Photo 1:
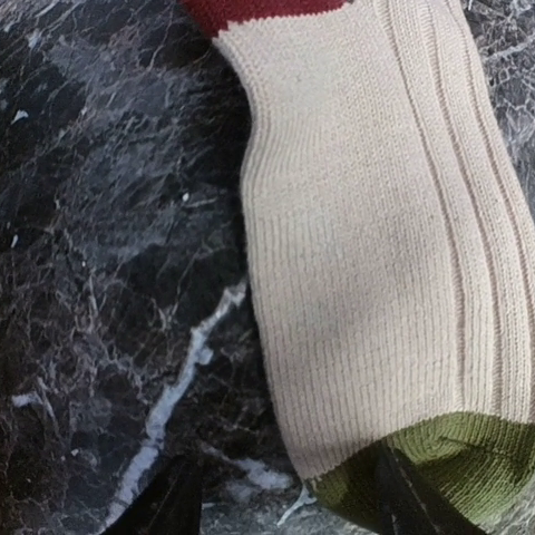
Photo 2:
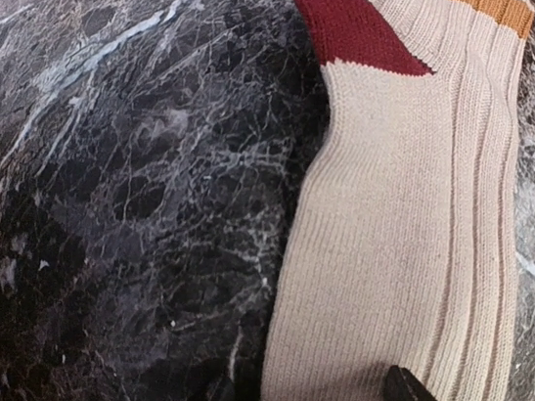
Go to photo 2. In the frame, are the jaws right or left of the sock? Left
